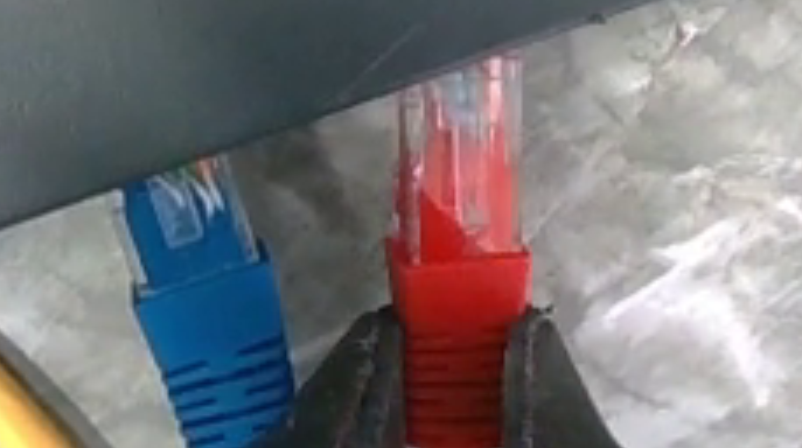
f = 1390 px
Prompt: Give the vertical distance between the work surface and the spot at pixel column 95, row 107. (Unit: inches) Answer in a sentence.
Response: Relative to the work surface, the height of the spot at pixel column 95, row 107 is 1.1 inches.

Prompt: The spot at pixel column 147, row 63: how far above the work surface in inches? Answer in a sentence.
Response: Relative to the work surface, the height of the spot at pixel column 147, row 63 is 1.1 inches.

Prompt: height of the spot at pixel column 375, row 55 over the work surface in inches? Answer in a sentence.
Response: Measured up from the work surface, the spot at pixel column 375, row 55 is at 1.0 inches.

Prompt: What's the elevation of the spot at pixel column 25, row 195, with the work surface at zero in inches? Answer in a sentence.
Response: Measured up from the work surface, the spot at pixel column 25, row 195 is at 1.1 inches.

